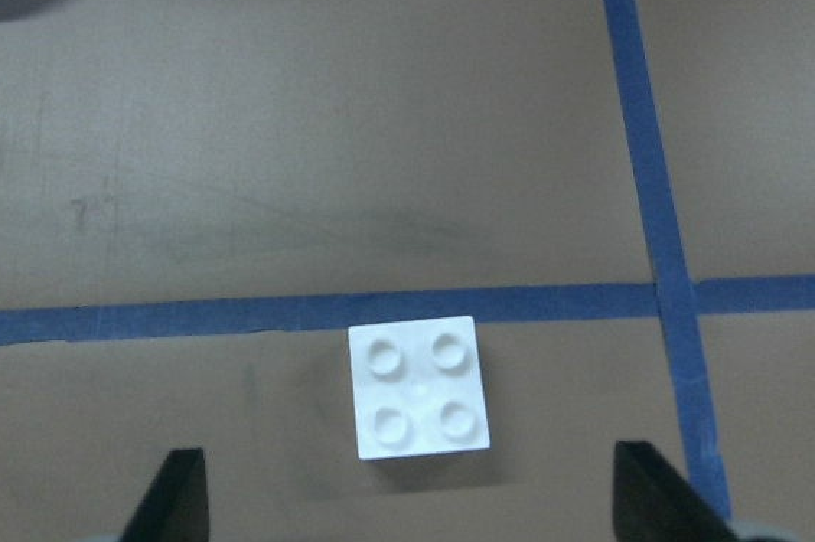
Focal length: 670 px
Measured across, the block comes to 0.032 meters.
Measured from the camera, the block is 0.165 meters away.
